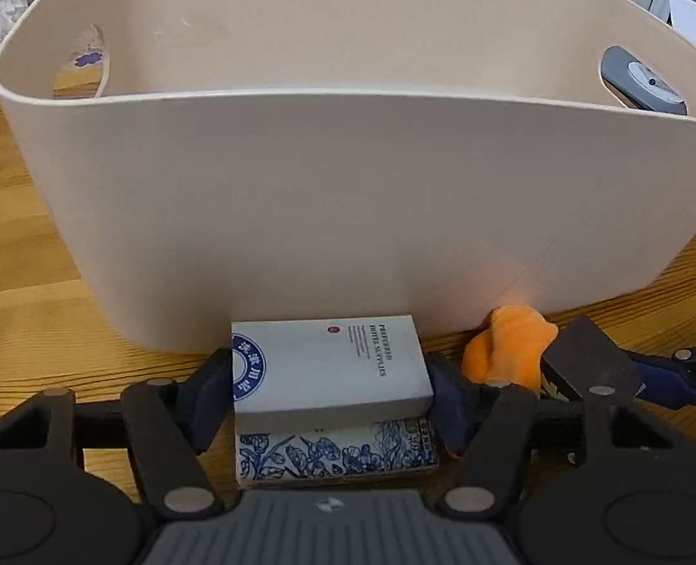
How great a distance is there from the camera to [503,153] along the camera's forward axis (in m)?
0.107

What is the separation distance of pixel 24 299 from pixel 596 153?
0.756ft

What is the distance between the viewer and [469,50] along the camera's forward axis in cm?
29.3

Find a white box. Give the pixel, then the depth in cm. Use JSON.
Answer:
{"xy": [330, 363], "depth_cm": 13.8}

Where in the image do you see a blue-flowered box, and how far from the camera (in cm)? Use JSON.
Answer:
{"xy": [337, 453], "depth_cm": 13.3}

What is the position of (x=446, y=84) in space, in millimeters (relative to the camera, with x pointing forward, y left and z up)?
(311, -70, 138)

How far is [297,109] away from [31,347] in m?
0.161

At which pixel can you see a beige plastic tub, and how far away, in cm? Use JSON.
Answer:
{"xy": [330, 187], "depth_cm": 10.8}

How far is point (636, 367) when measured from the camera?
0.532 feet

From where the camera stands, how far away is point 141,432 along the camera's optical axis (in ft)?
0.263

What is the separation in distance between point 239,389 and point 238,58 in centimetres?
22.1

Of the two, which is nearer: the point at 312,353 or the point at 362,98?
the point at 362,98

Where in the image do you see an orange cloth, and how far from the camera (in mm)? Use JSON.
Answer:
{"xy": [506, 350], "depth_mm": 162}

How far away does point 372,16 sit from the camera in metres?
0.265

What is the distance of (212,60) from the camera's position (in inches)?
10.35

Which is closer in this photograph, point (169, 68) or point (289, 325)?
point (289, 325)

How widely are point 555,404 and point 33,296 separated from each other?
20.9 cm

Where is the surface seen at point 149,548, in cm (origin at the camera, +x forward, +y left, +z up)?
(5.2, 2.5, -3.5)

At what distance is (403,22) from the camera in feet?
0.890

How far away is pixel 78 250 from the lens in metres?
0.125
